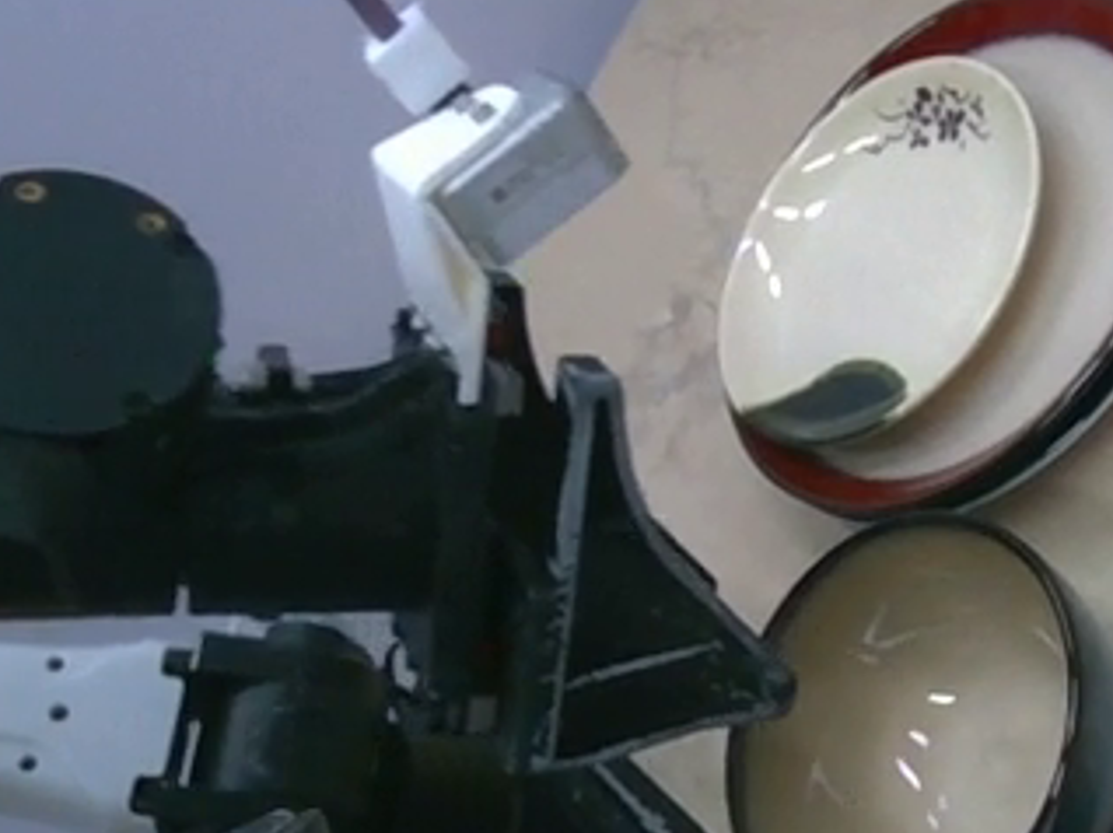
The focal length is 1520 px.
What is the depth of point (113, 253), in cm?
28.3
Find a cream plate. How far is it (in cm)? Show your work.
Pixel: (887, 232)
Endpoints: (788, 440), (978, 61)
Span in the image = sqrt((978 - 788)**2 + (440 - 61)**2) = 424 px
Actual span ~ 15.1 cm
Depth = focal length * actual span / span in the image = 1520 * 15.1 / 424 = 54.1 cm
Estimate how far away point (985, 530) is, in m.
0.419
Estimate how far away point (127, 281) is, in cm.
28.2
